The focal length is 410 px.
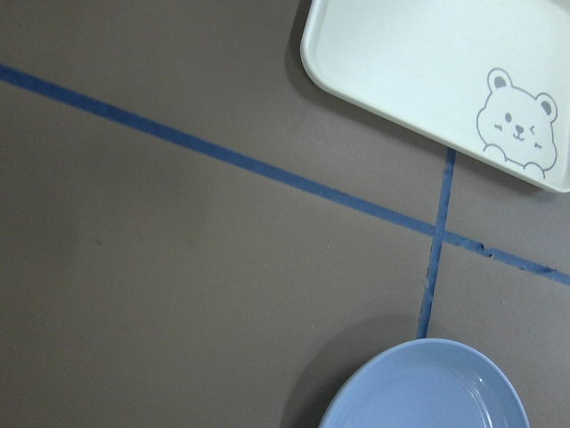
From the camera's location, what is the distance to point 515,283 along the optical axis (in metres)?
0.376

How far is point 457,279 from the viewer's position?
13.94 inches

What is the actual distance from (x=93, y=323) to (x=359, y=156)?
227mm

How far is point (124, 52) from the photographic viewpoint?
284 mm

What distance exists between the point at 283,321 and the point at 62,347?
0.142 metres

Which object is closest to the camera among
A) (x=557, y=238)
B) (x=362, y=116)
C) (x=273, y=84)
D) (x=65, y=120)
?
(x=65, y=120)

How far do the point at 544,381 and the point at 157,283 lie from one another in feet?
1.150

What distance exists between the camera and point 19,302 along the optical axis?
0.245m

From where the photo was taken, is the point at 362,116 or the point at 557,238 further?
the point at 557,238

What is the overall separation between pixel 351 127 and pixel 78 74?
0.201 meters

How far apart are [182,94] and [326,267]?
164 millimetres

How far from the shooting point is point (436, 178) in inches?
14.17

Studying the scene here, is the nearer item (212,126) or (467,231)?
(212,126)

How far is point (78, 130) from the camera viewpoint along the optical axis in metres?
0.268

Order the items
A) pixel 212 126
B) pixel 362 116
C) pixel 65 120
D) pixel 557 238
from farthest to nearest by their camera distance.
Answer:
pixel 557 238, pixel 362 116, pixel 212 126, pixel 65 120

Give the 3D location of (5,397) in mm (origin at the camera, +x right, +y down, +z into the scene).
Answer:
(-161, 104, 237)

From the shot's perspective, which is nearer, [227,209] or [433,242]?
[227,209]

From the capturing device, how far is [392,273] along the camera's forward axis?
13.10 inches

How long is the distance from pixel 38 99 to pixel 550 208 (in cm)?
44.3

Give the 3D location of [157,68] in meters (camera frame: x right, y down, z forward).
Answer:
(-0.090, -0.104, 0.290)

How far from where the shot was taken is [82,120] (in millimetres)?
269

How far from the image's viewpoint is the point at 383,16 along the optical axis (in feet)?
1.175

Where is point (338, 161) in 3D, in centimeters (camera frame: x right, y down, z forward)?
(4.2, -4.3, 32.9)
